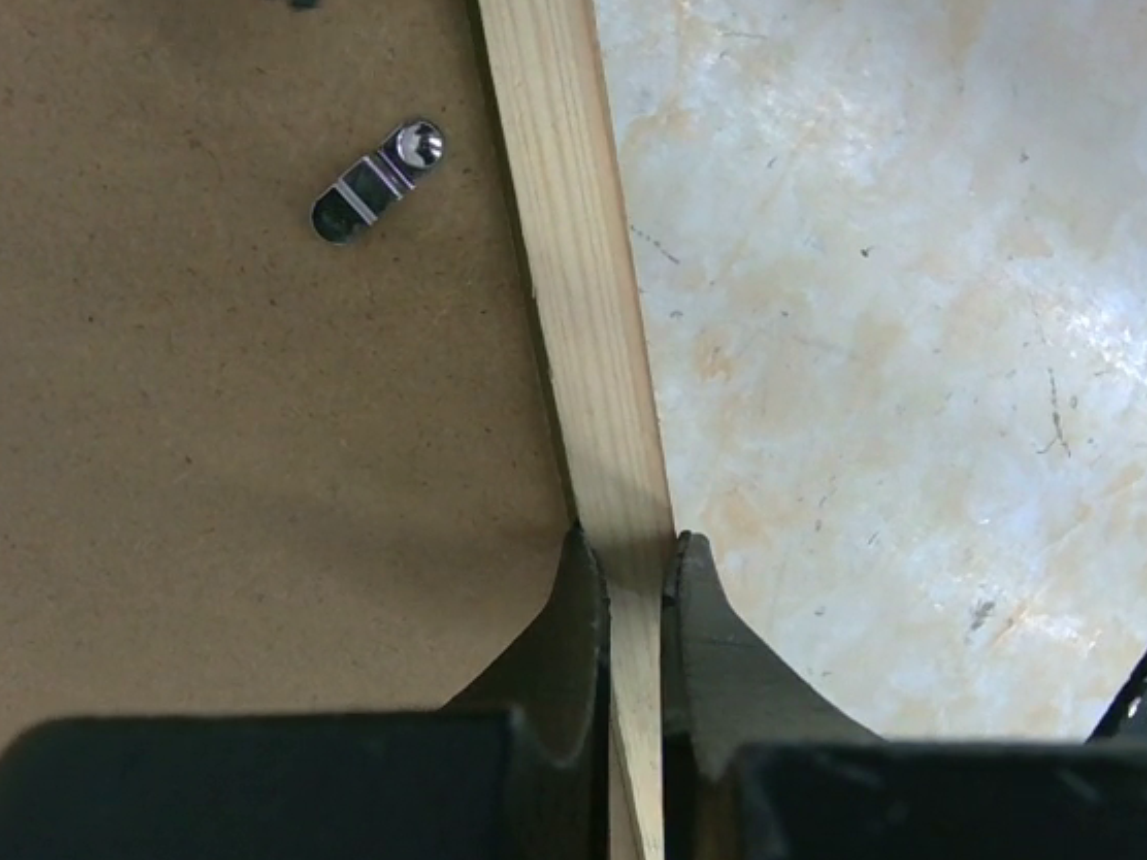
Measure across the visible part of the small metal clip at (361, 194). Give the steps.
Actual span ~ 2.3 cm
Endpoints: (317, 232), (438, 129)
Span in the image = sqrt((438 - 317)**2 + (232 - 129)**2) = 159 px
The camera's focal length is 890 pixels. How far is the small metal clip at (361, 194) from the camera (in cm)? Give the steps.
Depth = focal length * actual span / span in the image = 890 * 2.3 / 159 = 12.9 cm
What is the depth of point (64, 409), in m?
0.14
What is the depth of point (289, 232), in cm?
13.2
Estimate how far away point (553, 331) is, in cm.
13.2
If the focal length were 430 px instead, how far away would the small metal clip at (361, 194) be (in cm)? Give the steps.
Depth = focal length * actual span / span in the image = 430 * 2.3 / 159 = 6.2 cm
